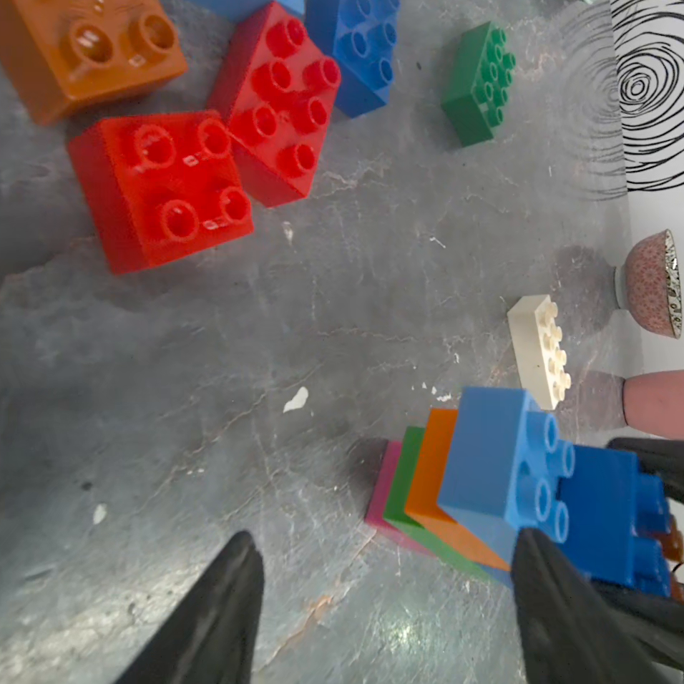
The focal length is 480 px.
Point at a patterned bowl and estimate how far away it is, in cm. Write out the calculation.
Pixel: (655, 285)
Opposite edges: (647, 238), (655, 333)
Size in the image = √((655 - 647)² + (333 - 238)²) = 95 px
Physical size ≈ 9.9 cm
Distance from the camera = focal length · physical size / size in the image = 480 · 9.9 / 95 = 50.0 cm
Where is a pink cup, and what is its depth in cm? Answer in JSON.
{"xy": [680, 406], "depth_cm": 50.7}
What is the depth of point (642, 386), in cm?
54.3
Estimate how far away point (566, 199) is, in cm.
44.1
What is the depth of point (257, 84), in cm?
13.8
